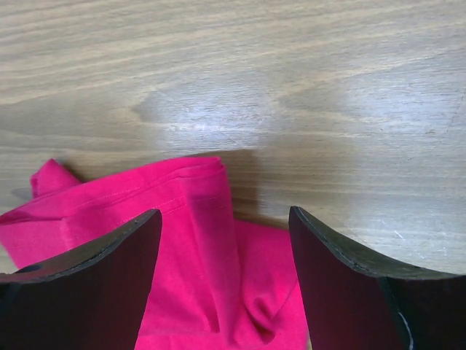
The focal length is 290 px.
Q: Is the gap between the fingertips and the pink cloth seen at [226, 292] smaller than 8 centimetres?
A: yes
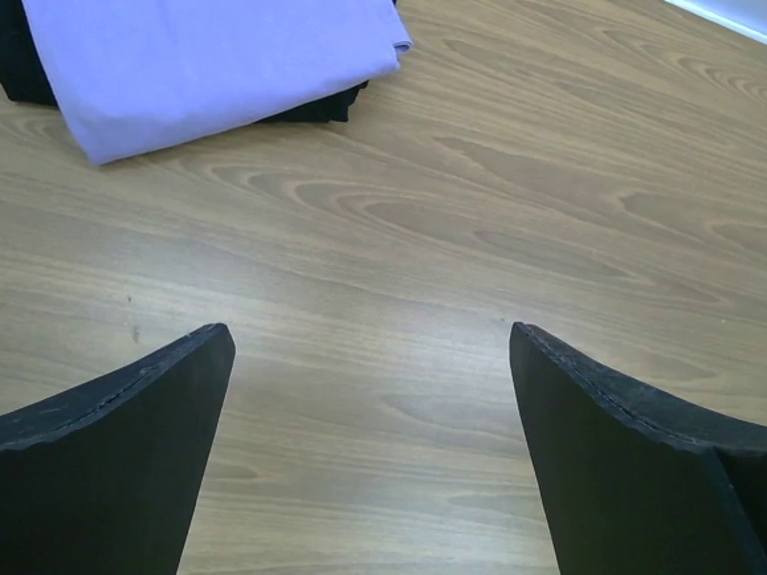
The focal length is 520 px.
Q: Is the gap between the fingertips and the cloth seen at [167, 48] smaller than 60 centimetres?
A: yes
